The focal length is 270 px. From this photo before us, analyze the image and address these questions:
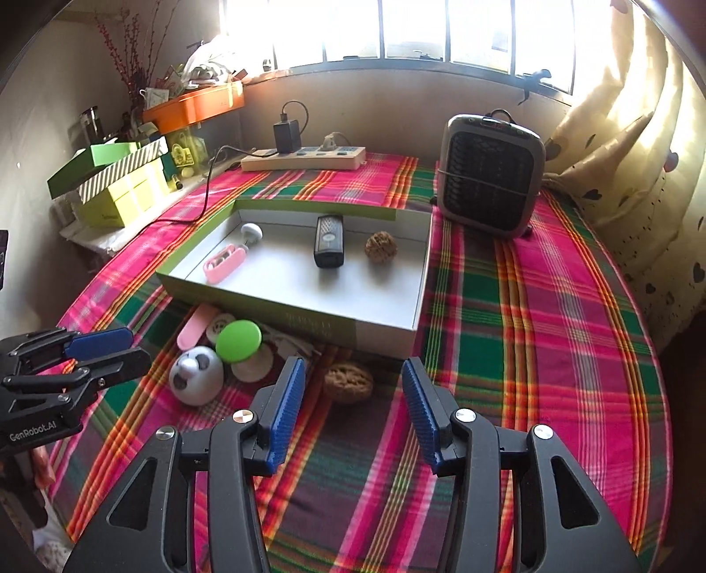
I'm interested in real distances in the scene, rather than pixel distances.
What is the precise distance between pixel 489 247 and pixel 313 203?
19.9 cm

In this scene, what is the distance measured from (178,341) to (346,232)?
0.656ft

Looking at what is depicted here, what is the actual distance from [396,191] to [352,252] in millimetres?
168

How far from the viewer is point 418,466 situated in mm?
131

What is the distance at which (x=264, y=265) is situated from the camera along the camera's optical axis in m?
0.261

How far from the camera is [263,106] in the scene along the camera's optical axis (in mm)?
552

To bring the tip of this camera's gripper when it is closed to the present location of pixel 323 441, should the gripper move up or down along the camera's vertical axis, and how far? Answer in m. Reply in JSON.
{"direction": "down", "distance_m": 0.051}

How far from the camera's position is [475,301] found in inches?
8.55

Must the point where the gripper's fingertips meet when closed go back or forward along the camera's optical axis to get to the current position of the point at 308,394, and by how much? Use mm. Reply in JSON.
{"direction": "forward", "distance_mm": 39}

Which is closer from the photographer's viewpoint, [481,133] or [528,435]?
[528,435]

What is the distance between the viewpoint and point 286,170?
47.1 cm

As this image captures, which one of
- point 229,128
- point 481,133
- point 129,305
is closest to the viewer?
point 481,133

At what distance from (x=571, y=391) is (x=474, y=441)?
6.29 inches

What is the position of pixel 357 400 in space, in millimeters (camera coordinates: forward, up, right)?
(149, -60, 4)

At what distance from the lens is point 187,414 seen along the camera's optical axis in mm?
155

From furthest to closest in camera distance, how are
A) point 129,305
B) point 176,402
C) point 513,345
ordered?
1. point 129,305
2. point 513,345
3. point 176,402

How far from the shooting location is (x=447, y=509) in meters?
0.109

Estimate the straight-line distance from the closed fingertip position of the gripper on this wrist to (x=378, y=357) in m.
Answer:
0.059

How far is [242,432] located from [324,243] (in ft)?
0.641

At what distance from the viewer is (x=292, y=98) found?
1.713ft

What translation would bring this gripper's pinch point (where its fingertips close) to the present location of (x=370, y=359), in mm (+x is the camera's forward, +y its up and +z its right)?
(55, -7, 12)

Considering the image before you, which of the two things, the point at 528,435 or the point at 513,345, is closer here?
the point at 528,435

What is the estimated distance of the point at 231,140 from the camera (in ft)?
1.925

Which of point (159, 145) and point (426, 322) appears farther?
point (159, 145)

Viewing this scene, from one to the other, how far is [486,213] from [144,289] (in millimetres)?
402

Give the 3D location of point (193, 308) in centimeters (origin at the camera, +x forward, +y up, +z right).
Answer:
(22.7, -1.2, -15.0)

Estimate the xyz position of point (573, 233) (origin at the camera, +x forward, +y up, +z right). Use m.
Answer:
(0.299, 0.094, 0.335)
